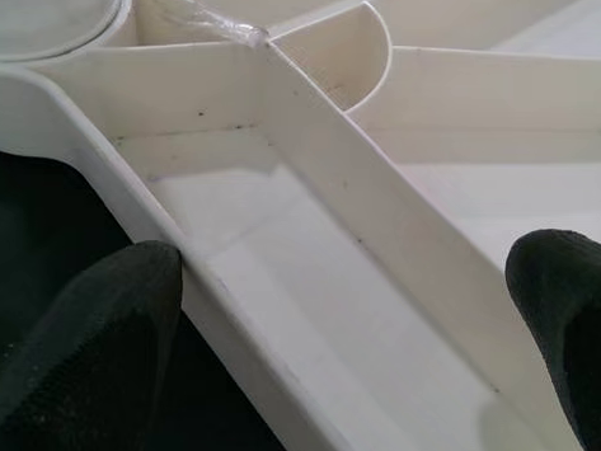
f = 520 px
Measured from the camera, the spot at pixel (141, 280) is 80 mm away.
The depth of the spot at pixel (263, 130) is 155 mm.
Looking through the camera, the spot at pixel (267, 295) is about 133 mm away.
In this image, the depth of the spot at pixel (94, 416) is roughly 66 mm.
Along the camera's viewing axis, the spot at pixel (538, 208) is 176 mm out.
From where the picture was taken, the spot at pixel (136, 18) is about 143 mm away.
